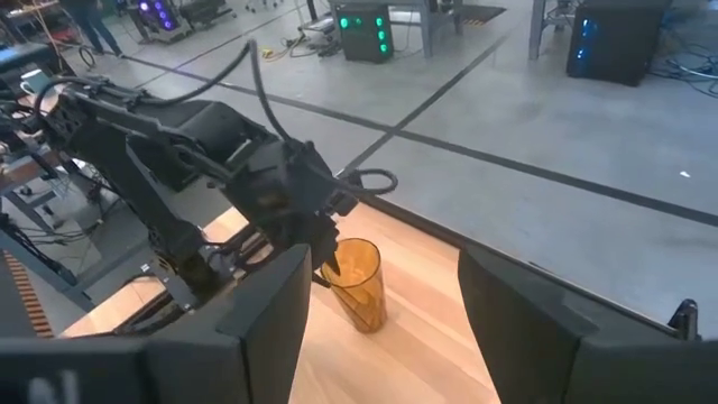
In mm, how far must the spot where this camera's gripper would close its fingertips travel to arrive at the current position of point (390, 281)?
595

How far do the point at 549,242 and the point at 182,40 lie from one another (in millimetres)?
6260

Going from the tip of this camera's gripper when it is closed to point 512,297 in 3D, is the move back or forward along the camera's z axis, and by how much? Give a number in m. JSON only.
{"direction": "back", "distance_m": 0.030}

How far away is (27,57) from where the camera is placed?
2.490 metres

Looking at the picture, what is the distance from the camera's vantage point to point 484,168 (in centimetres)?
231.5

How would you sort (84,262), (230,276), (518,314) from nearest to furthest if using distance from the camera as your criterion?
(518,314), (230,276), (84,262)

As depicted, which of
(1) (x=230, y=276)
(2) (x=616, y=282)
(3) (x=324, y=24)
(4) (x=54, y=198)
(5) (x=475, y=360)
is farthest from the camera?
(3) (x=324, y=24)

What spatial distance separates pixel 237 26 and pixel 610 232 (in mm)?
6008

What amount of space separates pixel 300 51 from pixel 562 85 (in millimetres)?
3333

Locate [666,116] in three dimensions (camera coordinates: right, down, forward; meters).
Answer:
(1.982, -0.548, 2.308)

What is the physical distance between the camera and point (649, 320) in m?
0.511

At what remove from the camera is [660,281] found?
1520 millimetres

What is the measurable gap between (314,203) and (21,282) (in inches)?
103.82

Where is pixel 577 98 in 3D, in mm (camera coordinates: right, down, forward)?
(1632, -769, 2681)

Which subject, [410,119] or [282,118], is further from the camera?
[282,118]

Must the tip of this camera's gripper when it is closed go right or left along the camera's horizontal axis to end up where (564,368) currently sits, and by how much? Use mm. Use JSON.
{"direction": "right", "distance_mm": 26}

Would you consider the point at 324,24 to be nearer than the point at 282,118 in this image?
No

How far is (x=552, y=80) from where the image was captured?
295.2cm

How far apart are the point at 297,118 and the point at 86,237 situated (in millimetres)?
1911

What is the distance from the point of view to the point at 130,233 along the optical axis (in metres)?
2.401

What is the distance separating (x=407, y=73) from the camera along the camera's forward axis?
11.960ft

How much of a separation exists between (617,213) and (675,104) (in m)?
1.181

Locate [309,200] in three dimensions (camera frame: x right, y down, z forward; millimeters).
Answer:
(-49, -2, 376)

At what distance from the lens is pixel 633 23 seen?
2484mm

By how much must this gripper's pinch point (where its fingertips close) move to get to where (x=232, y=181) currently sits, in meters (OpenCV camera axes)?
(-0.141, -0.040, 0.273)

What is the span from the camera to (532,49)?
10.788 feet

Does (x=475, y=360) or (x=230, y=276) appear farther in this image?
(x=230, y=276)
